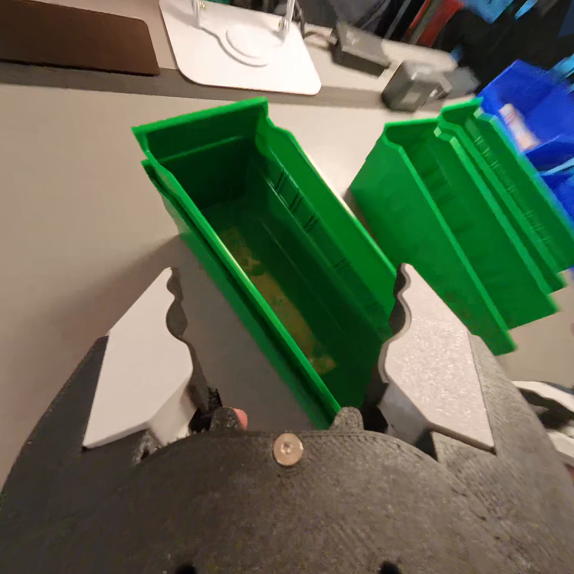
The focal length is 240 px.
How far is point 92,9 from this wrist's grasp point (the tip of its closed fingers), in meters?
0.454

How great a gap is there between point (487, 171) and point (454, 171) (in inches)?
1.71

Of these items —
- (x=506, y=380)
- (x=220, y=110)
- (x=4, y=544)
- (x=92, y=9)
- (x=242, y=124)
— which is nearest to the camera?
(x=4, y=544)

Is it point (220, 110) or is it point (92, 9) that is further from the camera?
point (92, 9)

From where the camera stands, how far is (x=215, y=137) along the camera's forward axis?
193 mm

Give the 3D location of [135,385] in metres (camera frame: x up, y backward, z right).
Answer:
(-0.027, -0.067, -0.042)

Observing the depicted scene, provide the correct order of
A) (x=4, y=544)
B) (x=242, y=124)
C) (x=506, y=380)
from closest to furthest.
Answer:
(x=4, y=544), (x=506, y=380), (x=242, y=124)

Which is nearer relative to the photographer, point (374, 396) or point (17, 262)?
point (374, 396)

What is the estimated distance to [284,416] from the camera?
9.91 inches

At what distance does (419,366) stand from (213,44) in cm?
49.9

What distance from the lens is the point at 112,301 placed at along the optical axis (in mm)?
231

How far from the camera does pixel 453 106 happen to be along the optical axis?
1.102 feet

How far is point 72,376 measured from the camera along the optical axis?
7.0 centimetres

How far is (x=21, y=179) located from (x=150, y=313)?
27.5 cm

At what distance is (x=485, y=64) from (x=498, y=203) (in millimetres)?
2049

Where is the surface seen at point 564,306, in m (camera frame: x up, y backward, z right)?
(-0.038, -0.457, 0.528)

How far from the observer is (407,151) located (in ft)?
1.148

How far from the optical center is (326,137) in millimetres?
386

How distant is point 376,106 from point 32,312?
0.583m

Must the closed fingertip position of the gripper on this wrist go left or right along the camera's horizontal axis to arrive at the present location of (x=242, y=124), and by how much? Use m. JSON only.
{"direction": "left", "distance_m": 0.037}

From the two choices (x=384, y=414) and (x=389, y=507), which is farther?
(x=384, y=414)

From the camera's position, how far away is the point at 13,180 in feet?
0.761

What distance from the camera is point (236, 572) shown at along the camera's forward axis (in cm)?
3.7

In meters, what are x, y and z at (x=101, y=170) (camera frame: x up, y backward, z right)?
(0.127, -0.261, -0.201)

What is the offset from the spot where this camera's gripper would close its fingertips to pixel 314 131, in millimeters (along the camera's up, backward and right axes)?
(230, -228, 42)

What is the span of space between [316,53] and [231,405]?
0.586m

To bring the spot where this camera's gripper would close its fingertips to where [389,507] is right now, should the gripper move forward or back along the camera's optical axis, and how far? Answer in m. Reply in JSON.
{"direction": "back", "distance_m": 0.110}
